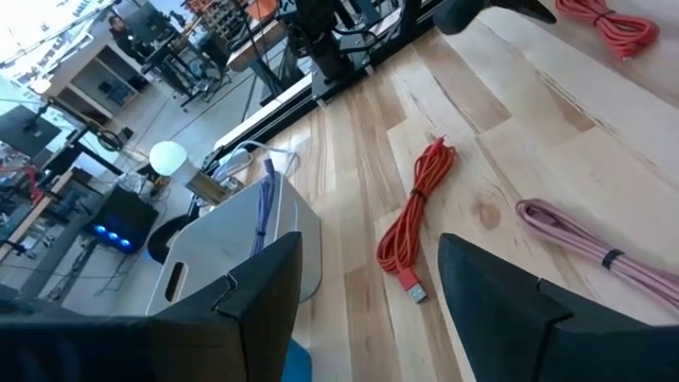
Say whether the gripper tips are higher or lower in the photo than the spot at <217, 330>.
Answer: Higher
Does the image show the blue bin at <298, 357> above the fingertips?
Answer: No
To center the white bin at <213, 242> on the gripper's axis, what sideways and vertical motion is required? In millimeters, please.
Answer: Left by 190 mm, then down by 170 mm
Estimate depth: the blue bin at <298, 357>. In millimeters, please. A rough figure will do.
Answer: 308 mm
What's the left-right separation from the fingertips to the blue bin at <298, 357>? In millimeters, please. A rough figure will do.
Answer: Left by 50 mm
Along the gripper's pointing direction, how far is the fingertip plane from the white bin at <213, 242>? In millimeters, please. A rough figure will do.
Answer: 328 mm
